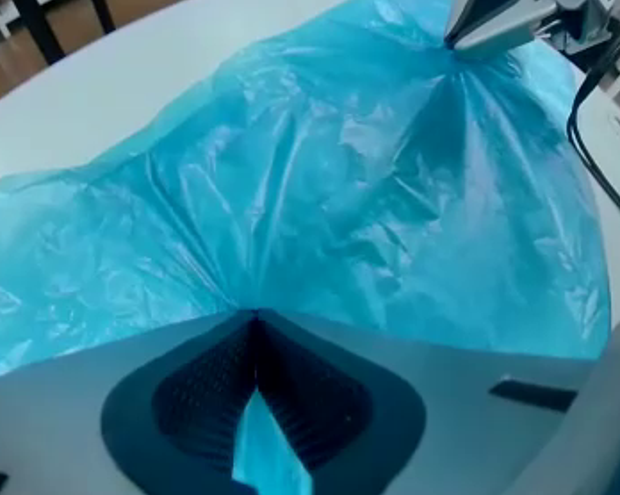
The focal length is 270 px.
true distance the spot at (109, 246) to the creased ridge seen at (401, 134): 18.5 cm
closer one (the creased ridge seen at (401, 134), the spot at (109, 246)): the spot at (109, 246)
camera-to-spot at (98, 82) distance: 13.6 cm
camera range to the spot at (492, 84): 20.3 cm
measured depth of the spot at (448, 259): 15.6 cm
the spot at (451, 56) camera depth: 20.4 cm
